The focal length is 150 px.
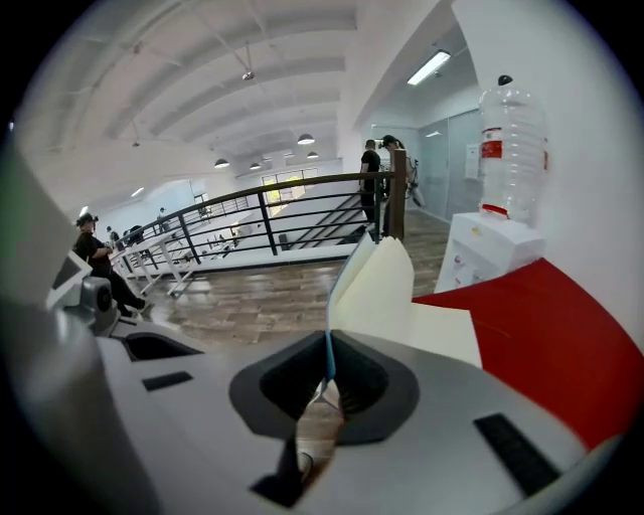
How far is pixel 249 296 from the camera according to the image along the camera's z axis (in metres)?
1.49

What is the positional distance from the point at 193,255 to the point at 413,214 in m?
4.95

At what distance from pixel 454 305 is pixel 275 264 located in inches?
77.33

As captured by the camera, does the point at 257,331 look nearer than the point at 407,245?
Yes

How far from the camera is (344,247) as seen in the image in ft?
6.86

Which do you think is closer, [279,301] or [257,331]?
[257,331]

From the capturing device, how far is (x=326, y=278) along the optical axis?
165.5cm

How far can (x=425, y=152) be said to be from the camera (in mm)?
3319

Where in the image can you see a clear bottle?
[511,141]

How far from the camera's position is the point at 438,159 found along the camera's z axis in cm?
290.9

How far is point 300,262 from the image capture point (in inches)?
77.62

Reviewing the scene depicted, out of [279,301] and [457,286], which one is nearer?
[457,286]

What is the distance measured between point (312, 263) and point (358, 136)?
154.74 inches

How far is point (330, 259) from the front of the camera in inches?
77.32

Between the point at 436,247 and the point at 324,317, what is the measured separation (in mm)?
1950

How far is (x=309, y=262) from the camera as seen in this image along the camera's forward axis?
1974 millimetres

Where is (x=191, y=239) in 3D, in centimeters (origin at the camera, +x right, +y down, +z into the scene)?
(-214.9, -26.1, 195.3)

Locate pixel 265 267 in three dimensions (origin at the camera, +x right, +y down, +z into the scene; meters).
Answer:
(-0.837, 0.149, 1.992)
